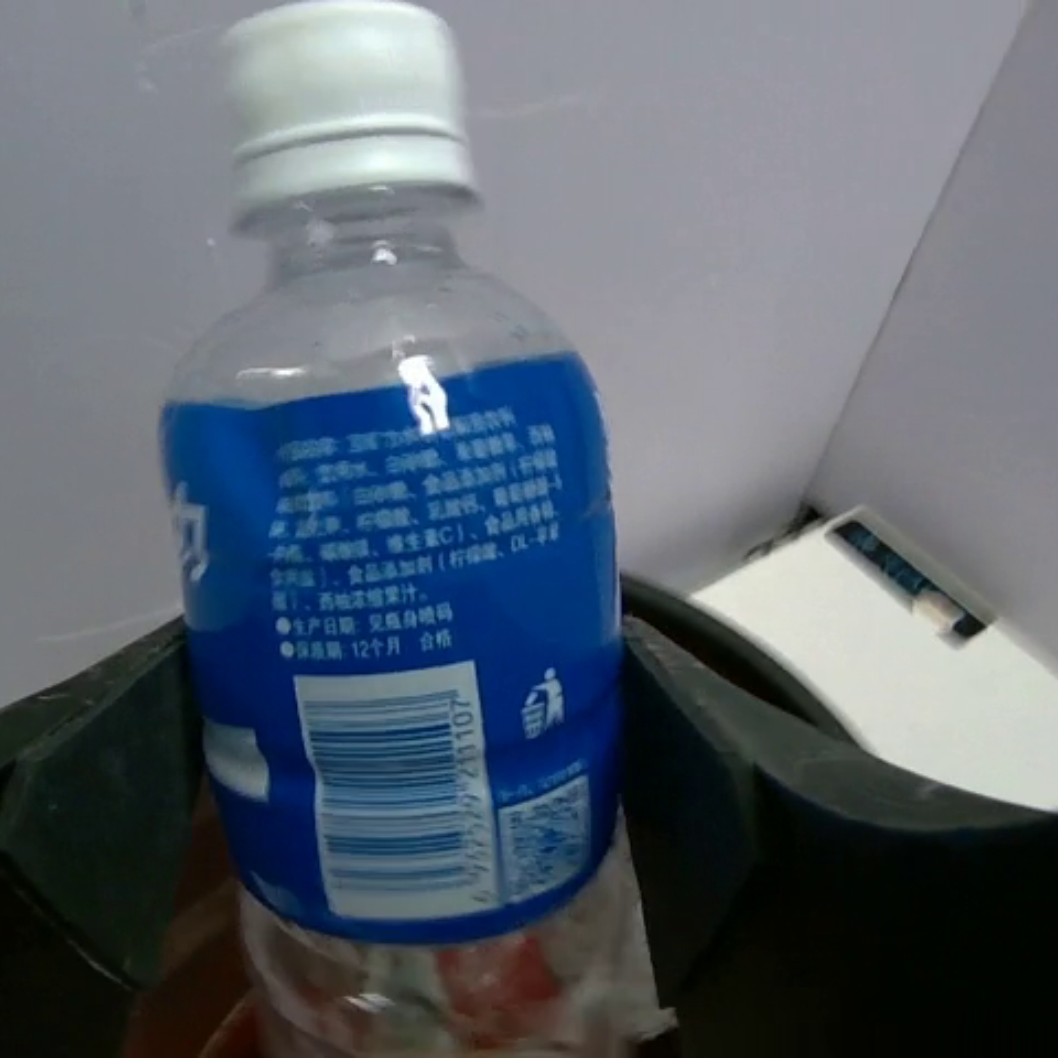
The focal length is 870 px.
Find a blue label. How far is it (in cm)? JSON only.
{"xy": [400, 567], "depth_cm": 9.6}
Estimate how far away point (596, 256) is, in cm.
36.5
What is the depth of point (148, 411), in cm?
30.0
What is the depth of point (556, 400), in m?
0.105
